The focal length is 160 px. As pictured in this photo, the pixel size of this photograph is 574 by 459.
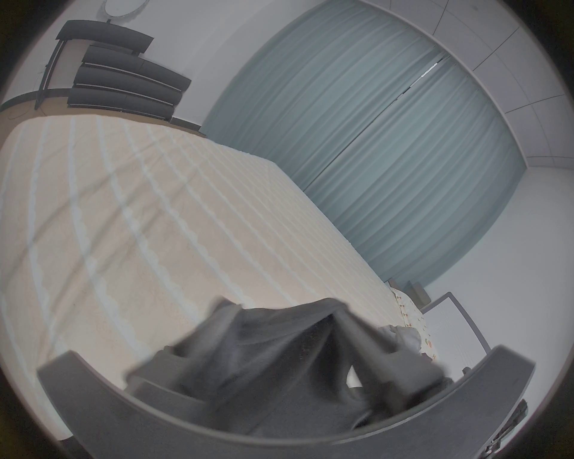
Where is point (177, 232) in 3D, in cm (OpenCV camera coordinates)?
(-17.5, 0.4, 21.8)

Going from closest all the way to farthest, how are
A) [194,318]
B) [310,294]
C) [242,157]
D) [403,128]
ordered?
[194,318], [310,294], [242,157], [403,128]

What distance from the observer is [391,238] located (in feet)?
4.360

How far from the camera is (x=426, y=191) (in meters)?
1.109

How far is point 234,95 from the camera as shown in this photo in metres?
1.454

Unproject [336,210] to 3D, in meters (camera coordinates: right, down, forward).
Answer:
(0.478, -0.177, 1.443)

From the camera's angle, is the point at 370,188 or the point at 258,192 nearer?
the point at 258,192

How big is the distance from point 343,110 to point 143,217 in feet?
5.410

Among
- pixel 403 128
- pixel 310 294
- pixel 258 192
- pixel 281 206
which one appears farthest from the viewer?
pixel 403 128

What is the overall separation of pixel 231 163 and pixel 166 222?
17.76 inches

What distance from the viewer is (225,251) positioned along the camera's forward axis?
26.8 cm

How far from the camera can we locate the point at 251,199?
483 millimetres

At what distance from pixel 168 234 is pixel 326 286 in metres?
0.413

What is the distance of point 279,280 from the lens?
31.6 centimetres

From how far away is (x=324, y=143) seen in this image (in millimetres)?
1313

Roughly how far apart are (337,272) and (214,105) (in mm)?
2318

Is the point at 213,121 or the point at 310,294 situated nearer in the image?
the point at 310,294

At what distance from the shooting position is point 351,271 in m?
0.696

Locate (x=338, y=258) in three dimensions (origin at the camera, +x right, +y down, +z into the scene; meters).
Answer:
(0.242, 0.138, 0.692)

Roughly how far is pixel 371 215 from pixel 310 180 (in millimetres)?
668

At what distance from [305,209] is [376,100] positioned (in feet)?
4.266

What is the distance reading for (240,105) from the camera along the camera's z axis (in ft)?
4.818
